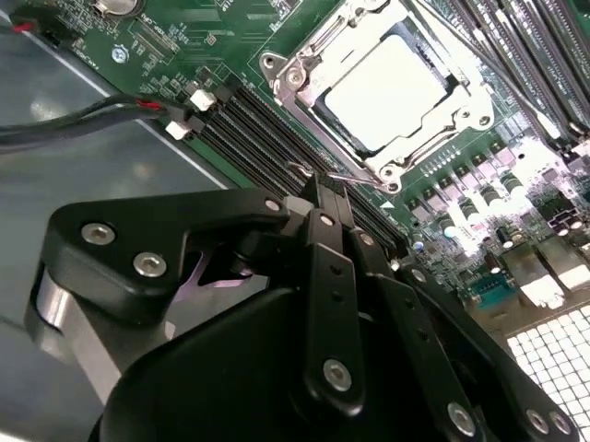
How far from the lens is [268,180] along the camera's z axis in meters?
0.204

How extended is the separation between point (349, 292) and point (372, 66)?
11.3 cm

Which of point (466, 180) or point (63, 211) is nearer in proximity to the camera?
point (63, 211)

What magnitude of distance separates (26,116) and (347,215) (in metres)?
0.128

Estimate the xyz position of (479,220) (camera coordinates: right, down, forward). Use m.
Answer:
(0.106, 0.001, 0.208)

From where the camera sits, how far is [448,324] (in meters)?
0.103

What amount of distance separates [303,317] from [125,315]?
0.035 meters

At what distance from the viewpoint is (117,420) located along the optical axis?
1.96 inches

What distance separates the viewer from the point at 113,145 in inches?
6.40

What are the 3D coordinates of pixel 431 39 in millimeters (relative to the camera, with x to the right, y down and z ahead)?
(59, -78, 156)

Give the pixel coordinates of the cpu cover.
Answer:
[304,69]

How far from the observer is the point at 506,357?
0.095 m

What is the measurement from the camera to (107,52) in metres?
0.169

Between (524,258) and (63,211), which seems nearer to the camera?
(63,211)

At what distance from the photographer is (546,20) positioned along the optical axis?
0.150 metres

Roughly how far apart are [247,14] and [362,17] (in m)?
0.049

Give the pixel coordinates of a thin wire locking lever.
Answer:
(344, 178)

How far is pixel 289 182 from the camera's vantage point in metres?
0.205

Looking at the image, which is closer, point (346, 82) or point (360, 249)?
point (360, 249)
